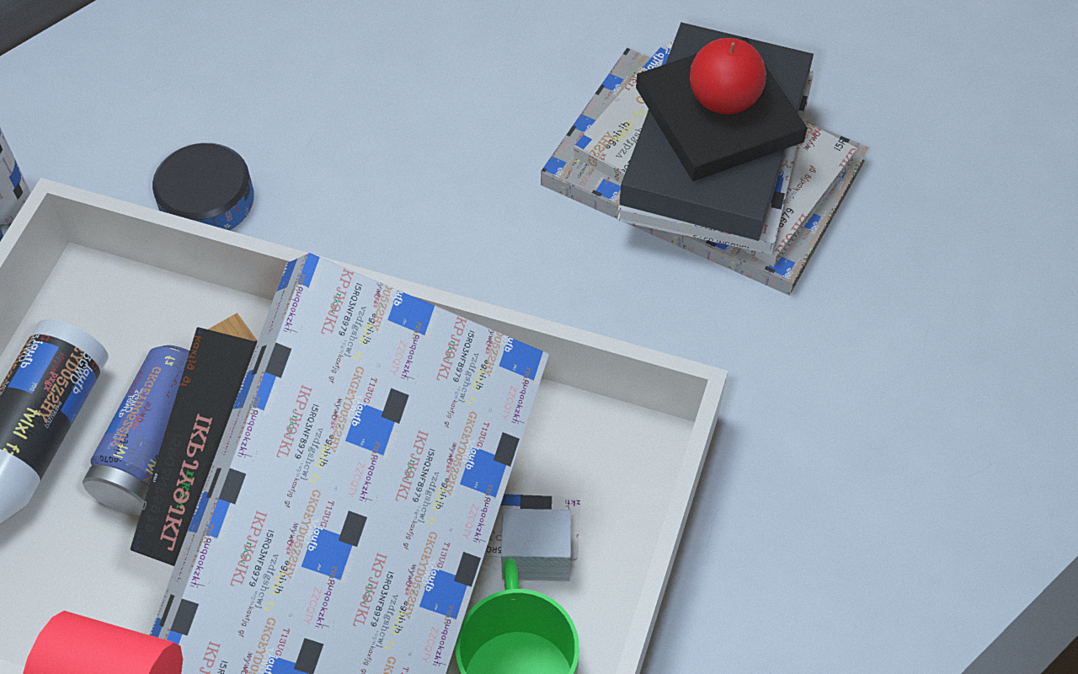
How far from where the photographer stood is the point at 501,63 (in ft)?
4.757

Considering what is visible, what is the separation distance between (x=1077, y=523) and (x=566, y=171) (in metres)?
0.523

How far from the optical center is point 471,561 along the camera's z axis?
1.032 metres

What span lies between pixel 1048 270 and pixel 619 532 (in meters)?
0.458

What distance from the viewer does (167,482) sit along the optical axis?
1080 mm

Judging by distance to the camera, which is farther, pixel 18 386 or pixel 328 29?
pixel 328 29

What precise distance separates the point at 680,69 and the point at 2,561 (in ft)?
2.254

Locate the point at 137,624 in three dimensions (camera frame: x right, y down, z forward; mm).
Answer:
(-305, 218, 1151)

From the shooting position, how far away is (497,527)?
1.193m

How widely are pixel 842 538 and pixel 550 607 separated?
0.258 meters

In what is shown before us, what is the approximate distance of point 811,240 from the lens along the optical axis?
1.318 m

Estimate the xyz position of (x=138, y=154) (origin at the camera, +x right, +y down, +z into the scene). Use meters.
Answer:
(-0.368, -0.167, 1.391)

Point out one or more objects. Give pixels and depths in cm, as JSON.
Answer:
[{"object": "mug", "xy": [517, 633], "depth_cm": 114.3}, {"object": "jar", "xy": [136, 433], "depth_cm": 116.9}]

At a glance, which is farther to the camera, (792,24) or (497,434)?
(792,24)

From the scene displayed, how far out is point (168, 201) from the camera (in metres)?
1.320

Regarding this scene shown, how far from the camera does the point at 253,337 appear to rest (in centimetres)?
124.7

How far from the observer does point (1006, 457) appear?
4.037 ft

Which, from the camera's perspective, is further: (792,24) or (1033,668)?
(792,24)
